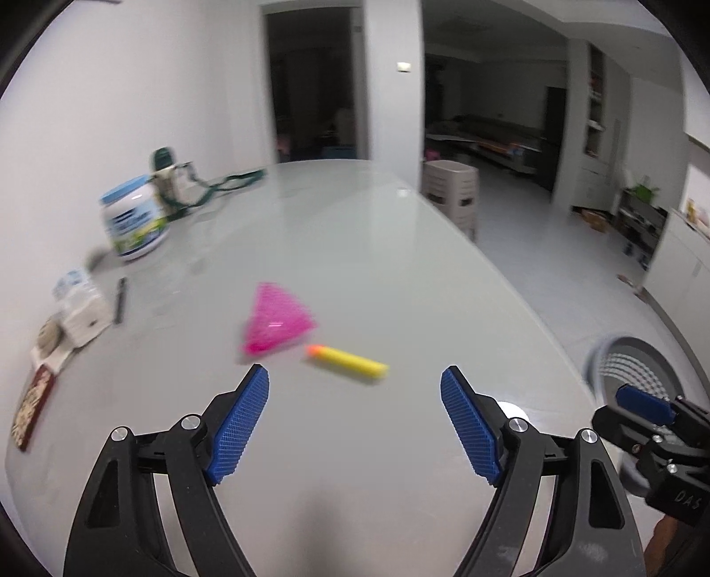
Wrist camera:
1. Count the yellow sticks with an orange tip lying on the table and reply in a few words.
One yellow stick
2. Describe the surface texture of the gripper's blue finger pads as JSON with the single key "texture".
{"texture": "fine grid of small raised bumps"}
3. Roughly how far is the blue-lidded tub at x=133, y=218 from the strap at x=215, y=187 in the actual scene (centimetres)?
29.5 cm.
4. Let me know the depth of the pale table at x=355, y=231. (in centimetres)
45.2 cm.
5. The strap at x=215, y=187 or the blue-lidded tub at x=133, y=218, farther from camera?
The strap.
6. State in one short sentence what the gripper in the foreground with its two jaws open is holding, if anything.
The gripper isn't holding anything.
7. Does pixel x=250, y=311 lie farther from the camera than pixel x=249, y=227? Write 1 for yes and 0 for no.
0
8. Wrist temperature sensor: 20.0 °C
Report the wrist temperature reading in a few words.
20.0 °C
